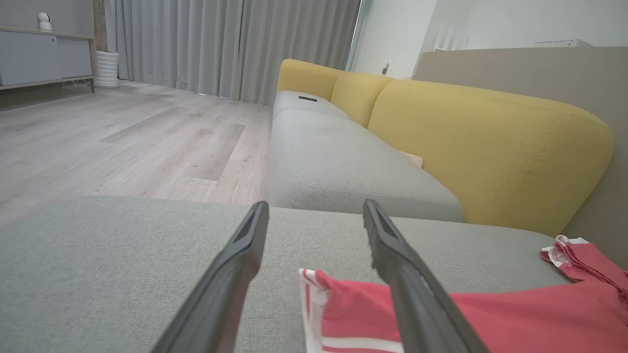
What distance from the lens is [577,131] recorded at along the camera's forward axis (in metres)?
0.578

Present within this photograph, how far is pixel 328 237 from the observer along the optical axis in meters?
0.355

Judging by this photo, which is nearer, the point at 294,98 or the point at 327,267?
the point at 327,267

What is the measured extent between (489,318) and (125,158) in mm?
1540

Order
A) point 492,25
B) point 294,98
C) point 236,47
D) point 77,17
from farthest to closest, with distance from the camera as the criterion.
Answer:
1. point 236,47
2. point 77,17
3. point 294,98
4. point 492,25

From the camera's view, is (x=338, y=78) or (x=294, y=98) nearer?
(x=294, y=98)

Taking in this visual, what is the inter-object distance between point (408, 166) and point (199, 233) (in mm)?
746

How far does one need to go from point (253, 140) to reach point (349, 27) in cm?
249.8

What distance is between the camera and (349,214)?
1.497 ft

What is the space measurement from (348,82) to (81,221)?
2.229 m

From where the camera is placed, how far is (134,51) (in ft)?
9.971

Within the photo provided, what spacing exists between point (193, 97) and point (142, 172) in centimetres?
224.8

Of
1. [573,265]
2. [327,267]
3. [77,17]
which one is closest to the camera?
[327,267]

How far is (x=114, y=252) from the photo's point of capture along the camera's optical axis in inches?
10.06

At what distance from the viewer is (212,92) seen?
3393 mm

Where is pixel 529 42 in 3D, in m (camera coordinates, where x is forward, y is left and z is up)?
(1.185, -1.126, 0.756)

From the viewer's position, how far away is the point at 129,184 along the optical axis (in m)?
1.017

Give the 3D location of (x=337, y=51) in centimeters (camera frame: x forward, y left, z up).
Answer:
(340.1, -34.6, 193.8)

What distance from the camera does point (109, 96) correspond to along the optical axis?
2252 mm

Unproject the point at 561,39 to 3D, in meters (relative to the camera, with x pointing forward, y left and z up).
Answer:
(1.028, -1.146, 0.683)

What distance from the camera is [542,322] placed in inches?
10.27

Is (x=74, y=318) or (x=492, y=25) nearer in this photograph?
(x=74, y=318)

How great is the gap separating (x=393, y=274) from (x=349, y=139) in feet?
3.087
